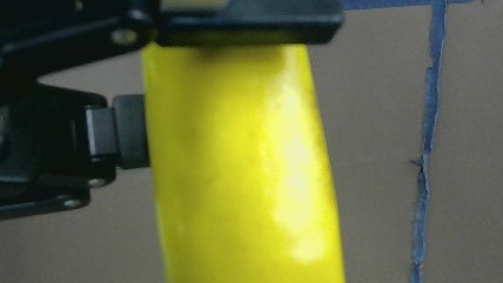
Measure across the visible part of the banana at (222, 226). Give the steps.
Physical size ≈ 3.9 cm
Edge pixels: (160, 234), (337, 214)
Apparent size = √((337 − 160)² + (234 − 214)²) = 178 px
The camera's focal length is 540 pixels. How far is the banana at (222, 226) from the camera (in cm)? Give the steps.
Distance = focal length × physical size ÷ apparent size = 540 × 3.9 ÷ 178 = 11.8 cm
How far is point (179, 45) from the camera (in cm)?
10.9
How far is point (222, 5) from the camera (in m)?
0.10
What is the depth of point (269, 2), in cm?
10.9
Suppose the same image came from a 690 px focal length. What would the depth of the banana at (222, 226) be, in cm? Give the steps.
Distance = focal length × physical size ÷ apparent size = 690 × 3.9 ÷ 178 = 15.1 cm
